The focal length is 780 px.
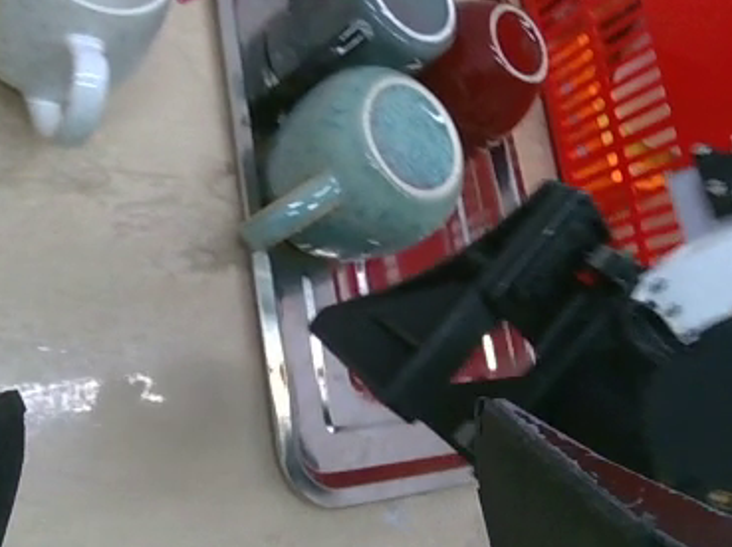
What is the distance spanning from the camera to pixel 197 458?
38.4 centimetres

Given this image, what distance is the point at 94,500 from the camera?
1.130 feet

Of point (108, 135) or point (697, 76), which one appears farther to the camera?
point (697, 76)

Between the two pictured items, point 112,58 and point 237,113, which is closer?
point 112,58

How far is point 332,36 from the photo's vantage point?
1.474ft

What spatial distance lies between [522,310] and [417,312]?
0.040m

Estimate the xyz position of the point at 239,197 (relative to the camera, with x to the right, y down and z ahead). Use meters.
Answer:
(-0.074, -0.044, 0.446)

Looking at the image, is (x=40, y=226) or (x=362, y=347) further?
(x=40, y=226)

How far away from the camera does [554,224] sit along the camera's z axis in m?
0.271

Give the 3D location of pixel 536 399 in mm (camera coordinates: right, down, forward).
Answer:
(59, 44, 276)

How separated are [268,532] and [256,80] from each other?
0.878ft

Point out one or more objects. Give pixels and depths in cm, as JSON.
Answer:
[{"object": "grey mug", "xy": [367, 4], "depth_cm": 43.3}, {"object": "dark red mug", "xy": [487, 68], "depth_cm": 50.9}, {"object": "metal tray", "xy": [326, 450], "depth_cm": 43.6}, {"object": "teal mug", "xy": [367, 155], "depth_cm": 39.9}]

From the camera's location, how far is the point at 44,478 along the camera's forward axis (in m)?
0.333

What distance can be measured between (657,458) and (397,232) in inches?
9.76

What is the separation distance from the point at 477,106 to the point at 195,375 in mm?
264

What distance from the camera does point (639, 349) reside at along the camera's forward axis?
27.4 centimetres

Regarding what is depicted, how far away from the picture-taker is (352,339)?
31.2cm

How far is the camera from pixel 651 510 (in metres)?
0.092
